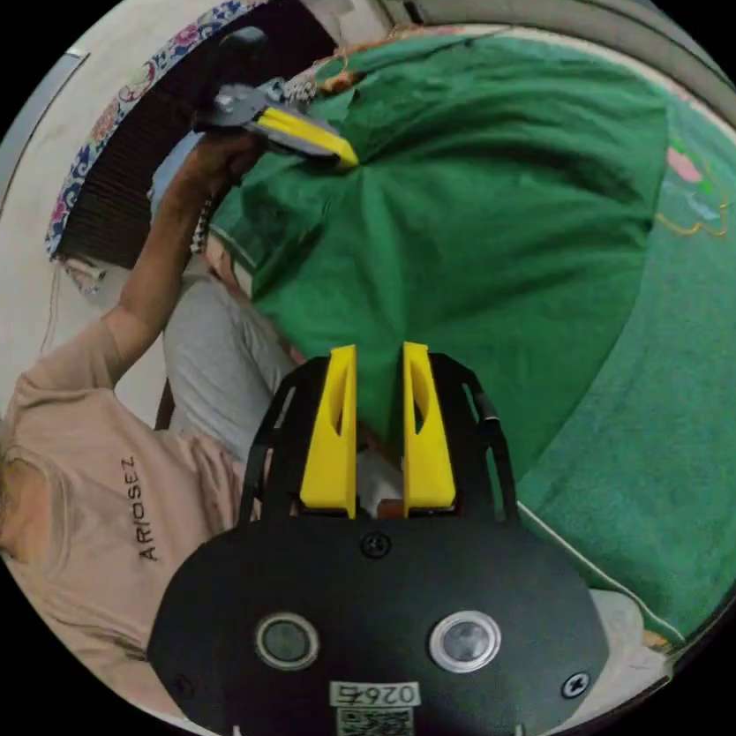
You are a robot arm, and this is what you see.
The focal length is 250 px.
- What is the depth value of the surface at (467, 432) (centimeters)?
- 7.5 cm
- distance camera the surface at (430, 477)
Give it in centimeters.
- 6.5 cm
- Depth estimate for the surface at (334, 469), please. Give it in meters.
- 0.069 m
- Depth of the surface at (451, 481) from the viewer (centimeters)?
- 6.4 cm
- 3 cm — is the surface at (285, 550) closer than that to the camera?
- nope
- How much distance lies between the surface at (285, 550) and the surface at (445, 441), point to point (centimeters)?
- 5.4 cm
